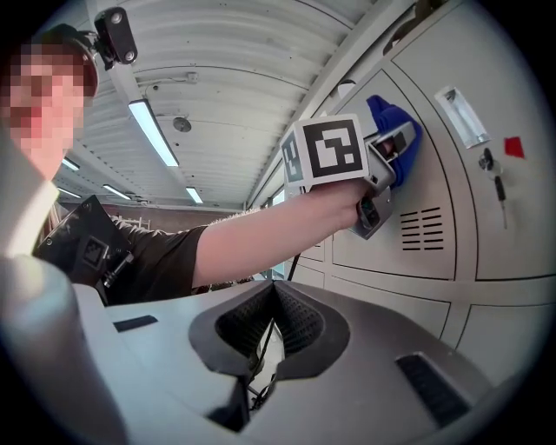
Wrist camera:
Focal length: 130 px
measured depth of the spot at column 397, row 242 = 17 centimeters
the spot at column 250, row 173 camera distance = 272 centimeters
depth reading for the spot at column 238, row 156 = 211 centimeters
line length the spot at column 397, row 242 to the spot at column 226, row 130 = 204 centimeters
distance between the spot at column 309, row 104 and the spot at column 217, row 166 = 201 centimeters
depth at the spot at column 217, row 166 = 237 centimeters
estimated depth of the spot at column 309, row 104 = 102 centimeters
the spot at column 188, row 166-the spot at column 226, row 130 closer to camera = the spot at column 226, row 130
